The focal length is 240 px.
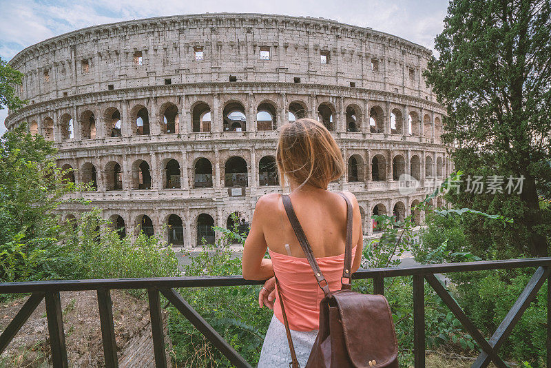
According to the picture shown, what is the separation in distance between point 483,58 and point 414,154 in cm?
1410

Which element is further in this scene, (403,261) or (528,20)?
(403,261)

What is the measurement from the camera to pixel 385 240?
129 inches

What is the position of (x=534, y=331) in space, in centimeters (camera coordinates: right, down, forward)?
(526, 298, 486)

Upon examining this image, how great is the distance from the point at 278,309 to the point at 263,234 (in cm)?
49

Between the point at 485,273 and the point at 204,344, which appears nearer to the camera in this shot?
the point at 204,344

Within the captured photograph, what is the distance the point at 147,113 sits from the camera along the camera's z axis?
860 inches

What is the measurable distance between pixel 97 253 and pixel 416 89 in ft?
87.6

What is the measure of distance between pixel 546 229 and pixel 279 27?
19.7 metres

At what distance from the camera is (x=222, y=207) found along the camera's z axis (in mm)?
17906

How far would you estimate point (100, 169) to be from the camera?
63.0ft

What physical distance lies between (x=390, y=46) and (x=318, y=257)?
25.7 meters

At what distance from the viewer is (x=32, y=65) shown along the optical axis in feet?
69.7

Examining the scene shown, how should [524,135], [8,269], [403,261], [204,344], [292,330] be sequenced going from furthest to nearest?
[403,261]
[524,135]
[8,269]
[204,344]
[292,330]

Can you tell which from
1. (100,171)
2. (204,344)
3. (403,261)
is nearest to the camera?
(204,344)

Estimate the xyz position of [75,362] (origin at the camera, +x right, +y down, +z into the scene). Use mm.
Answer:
(-3027, 2694, 3623)

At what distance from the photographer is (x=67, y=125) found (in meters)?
20.8

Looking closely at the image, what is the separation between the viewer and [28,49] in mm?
21141

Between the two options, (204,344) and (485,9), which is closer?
(204,344)

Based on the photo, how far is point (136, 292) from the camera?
5996 millimetres

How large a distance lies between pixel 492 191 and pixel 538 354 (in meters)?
6.68

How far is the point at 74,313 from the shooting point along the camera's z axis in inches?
183

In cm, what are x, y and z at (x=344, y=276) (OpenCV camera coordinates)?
(34, 45, 118)
